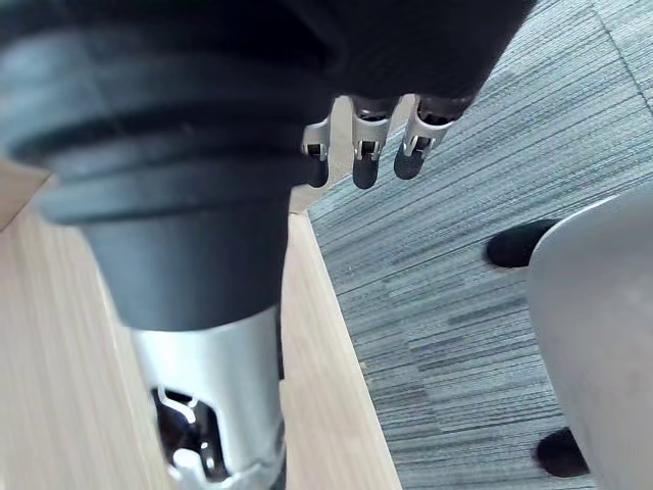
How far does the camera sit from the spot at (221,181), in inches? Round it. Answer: 2 inches
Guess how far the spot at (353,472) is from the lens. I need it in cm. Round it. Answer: 59 centimetres
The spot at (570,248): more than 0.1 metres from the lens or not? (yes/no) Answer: yes
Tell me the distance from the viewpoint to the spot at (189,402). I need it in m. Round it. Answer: 0.07 metres
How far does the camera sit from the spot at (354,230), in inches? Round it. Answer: 27 inches
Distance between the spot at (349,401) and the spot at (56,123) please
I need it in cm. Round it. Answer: 67 centimetres
